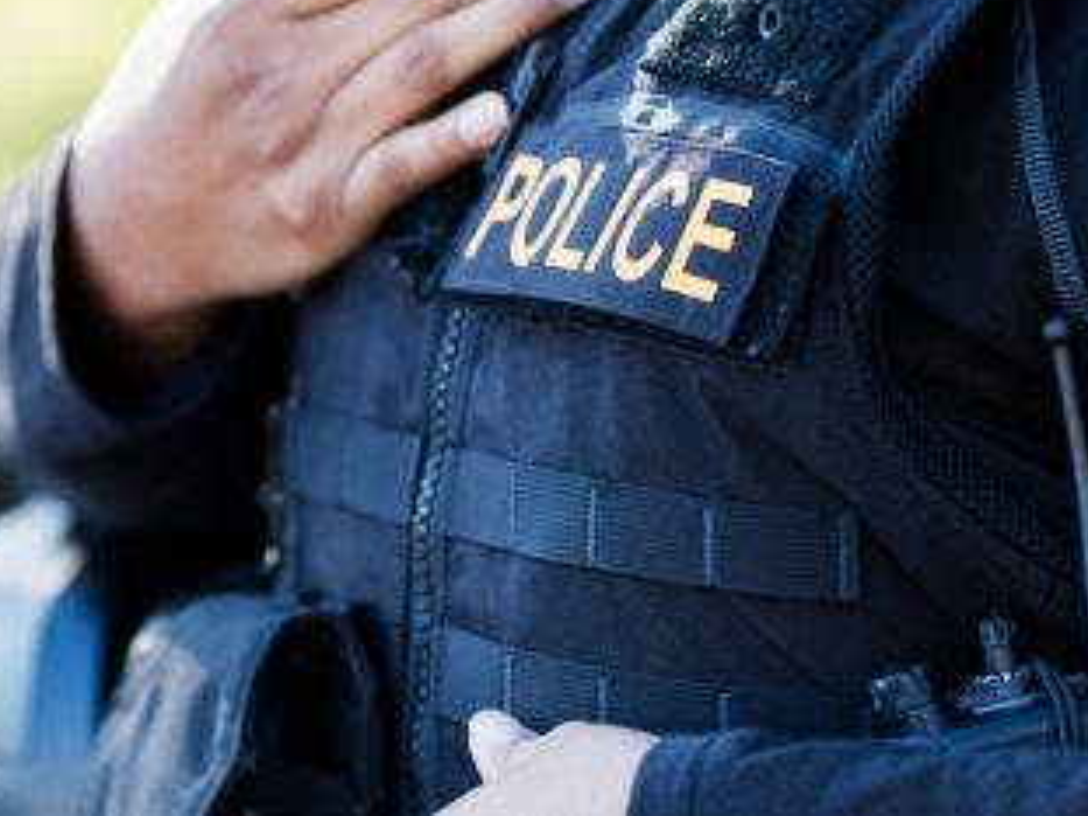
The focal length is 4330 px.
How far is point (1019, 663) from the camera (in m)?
1.23
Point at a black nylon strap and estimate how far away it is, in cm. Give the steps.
Position in the image: (585, 516)
Edge pixels: (285, 460), (858, 572)
Span in the image = sqrt((858 - 285)^2 + (572 - 460)^2) = 584 px
Physical span ≈ 17.2 cm
Depth = focal length * physical span / span in the image = 4330 * 17.2 / 584 = 127.5 cm
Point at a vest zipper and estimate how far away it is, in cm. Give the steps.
Position in the image: (432, 471)
Edge pixels: (404, 807), (537, 43)
Span in the image = sqrt((537 - 404)^2 + (807 - 43)^2) = 775 px
Physical span ≈ 24.0 cm
Depth = focal length * physical span / span in the image = 4330 * 24.0 / 775 = 134.1 cm
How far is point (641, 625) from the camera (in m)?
1.27
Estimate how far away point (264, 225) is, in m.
1.41
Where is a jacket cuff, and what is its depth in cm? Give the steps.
Position in the image: (61, 334)
Edge pixels: (33, 197), (176, 422)
Span in the image = sqrt((176 - 33)^2 + (422 - 197)^2) = 267 px
Physical span ≈ 9.1 cm
Depth = focal length * physical span / span in the image = 4330 * 9.1 / 267 = 147.6 cm
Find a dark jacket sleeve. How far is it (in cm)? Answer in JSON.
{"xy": [78, 425], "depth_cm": 148.0}
